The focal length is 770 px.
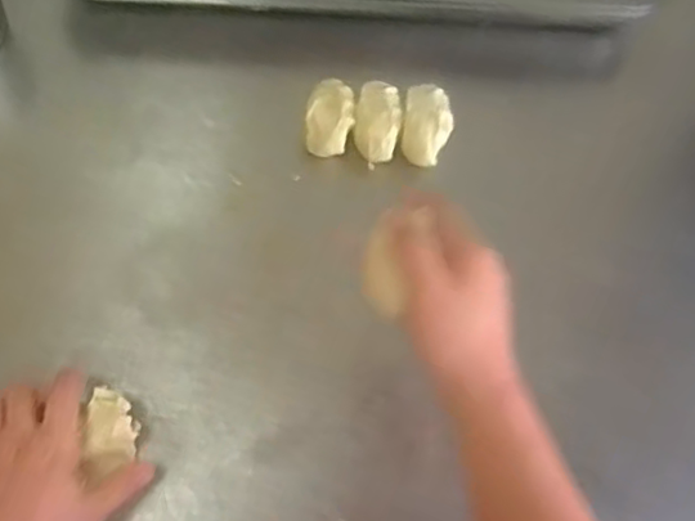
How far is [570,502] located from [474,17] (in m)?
0.578

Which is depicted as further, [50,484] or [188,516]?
[188,516]

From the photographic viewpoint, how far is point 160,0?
2.674ft

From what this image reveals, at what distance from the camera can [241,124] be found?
915 millimetres

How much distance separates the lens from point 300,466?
60.5 cm

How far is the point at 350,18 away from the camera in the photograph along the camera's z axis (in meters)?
0.878

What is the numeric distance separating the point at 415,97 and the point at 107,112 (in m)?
0.363

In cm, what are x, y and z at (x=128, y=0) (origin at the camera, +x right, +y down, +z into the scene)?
(-23.1, -26.5, 79.9)

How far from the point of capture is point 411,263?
524 millimetres

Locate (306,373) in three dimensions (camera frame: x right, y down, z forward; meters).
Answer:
(-0.038, 0.098, 0.653)

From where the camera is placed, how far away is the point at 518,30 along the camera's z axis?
89.0 cm

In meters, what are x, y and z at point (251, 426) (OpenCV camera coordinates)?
(-0.079, 0.134, 0.606)

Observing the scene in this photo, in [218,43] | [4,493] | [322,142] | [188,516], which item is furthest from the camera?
[218,43]

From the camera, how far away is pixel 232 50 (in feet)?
2.910

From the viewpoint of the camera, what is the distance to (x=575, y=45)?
89.4 centimetres

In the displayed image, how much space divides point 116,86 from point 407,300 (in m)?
0.517

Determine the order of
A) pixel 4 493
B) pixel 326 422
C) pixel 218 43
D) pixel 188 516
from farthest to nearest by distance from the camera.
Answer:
1. pixel 218 43
2. pixel 326 422
3. pixel 188 516
4. pixel 4 493

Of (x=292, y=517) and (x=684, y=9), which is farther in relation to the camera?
(x=684, y=9)

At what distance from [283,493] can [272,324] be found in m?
0.148

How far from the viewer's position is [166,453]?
1.925 ft

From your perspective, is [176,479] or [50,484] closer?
[50,484]

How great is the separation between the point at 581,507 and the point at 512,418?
0.061 m

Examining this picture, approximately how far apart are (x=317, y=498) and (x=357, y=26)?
52.2 centimetres
